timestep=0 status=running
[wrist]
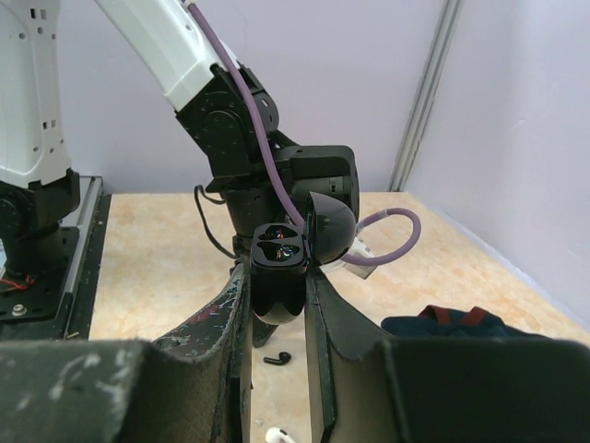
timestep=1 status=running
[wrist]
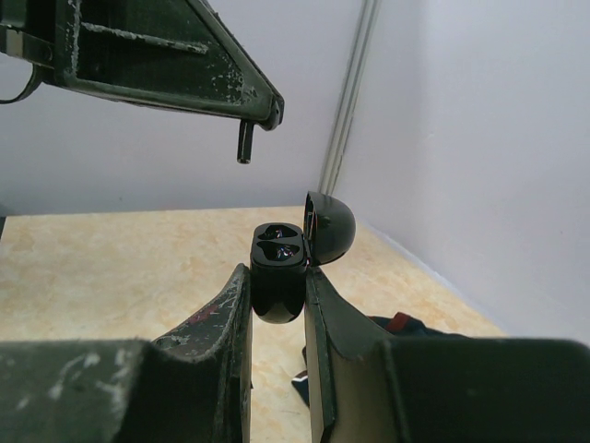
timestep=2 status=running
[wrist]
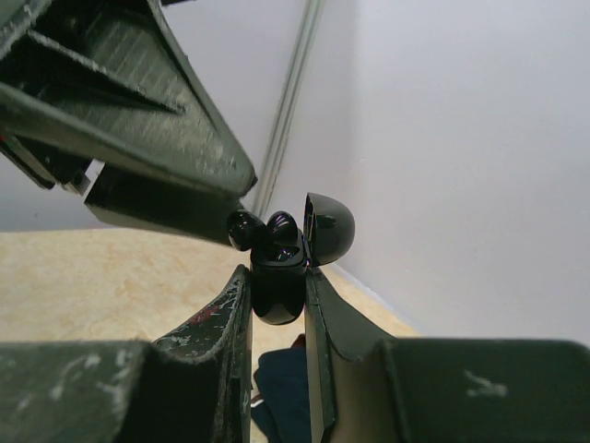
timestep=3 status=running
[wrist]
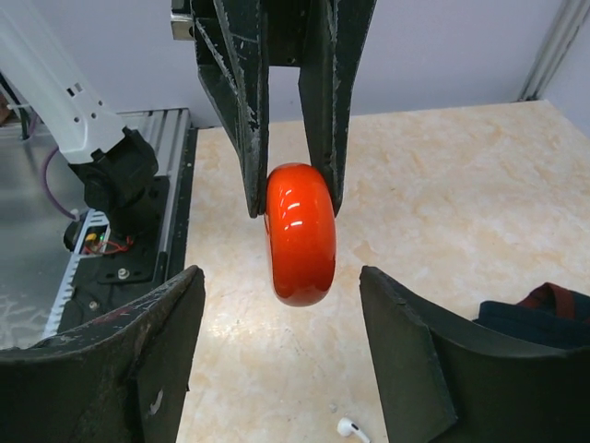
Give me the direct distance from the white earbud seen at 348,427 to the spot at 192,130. I get 589 mm.
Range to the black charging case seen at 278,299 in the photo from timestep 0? Looks like 126 mm.
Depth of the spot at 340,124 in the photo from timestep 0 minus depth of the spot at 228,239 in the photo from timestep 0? Around 236 mm, I think.
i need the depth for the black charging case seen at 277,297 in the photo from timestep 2 Looks like 126 mm.
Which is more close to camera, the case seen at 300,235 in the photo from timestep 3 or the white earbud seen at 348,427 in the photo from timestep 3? Looks like the case.
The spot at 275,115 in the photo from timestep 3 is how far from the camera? Its depth is about 764 mm.
